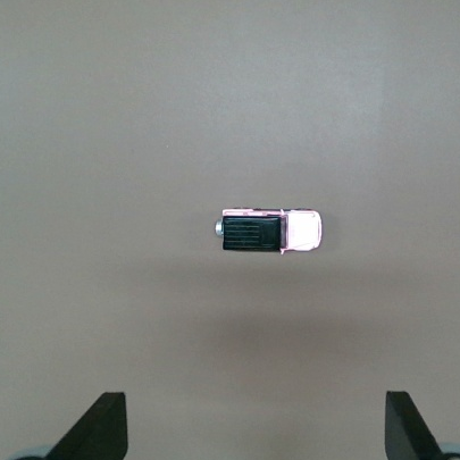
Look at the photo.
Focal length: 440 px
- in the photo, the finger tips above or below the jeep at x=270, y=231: below
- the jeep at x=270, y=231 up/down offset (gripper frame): 34 mm up
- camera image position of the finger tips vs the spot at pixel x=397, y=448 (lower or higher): higher
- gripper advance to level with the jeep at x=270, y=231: 373 mm
